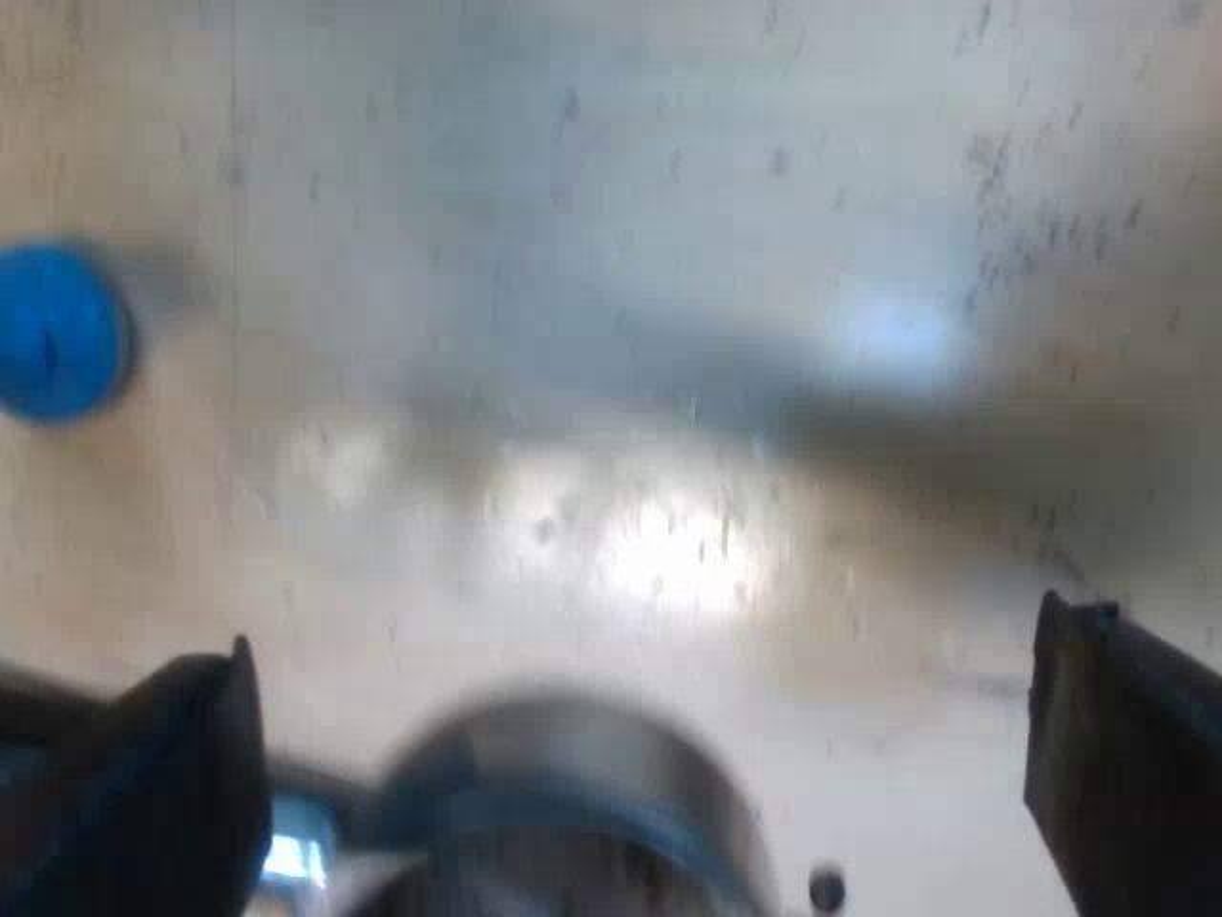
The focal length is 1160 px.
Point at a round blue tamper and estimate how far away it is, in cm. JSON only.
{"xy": [58, 329], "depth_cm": 31.8}
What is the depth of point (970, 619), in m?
0.263
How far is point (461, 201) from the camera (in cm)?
29.0
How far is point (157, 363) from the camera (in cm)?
32.8
